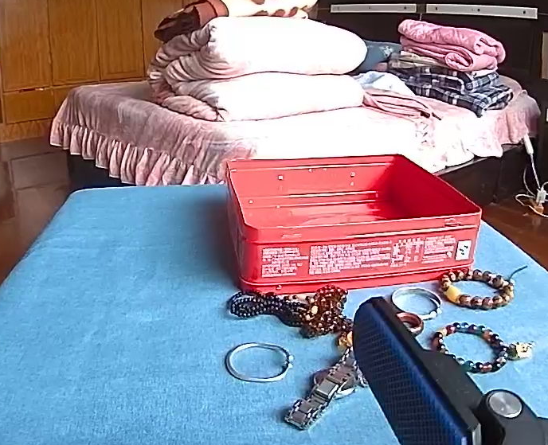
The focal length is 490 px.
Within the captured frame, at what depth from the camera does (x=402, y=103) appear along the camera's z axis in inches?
68.21

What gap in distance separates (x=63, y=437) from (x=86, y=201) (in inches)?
17.32

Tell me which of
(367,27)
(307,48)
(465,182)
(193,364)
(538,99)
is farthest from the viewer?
(367,27)

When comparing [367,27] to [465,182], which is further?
[367,27]

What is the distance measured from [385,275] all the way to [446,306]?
0.068m

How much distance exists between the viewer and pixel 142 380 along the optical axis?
32.9 cm

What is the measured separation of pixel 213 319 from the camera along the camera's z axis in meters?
0.411

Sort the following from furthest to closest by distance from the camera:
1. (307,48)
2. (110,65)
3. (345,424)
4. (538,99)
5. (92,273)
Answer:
(110,65) → (538,99) → (307,48) → (92,273) → (345,424)

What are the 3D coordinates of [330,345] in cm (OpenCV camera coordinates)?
(4.8, 9.7, 38.1)

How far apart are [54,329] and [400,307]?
0.300 metres

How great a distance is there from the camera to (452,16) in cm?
266.7

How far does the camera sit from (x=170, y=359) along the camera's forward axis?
0.355 metres

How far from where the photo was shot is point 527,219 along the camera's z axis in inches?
78.48

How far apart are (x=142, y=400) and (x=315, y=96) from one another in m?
1.412

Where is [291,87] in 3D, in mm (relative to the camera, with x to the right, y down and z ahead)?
(63, -423, 1524)

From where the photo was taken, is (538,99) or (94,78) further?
(94,78)

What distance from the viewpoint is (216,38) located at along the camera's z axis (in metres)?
1.318

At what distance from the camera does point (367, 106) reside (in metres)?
1.757

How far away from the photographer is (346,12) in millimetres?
3294

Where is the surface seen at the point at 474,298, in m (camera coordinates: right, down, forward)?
(0.188, 0.073, 0.424)

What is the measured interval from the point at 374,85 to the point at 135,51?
2.351 m

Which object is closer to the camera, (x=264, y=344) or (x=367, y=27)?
(x=264, y=344)

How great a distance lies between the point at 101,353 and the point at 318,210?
37.2cm
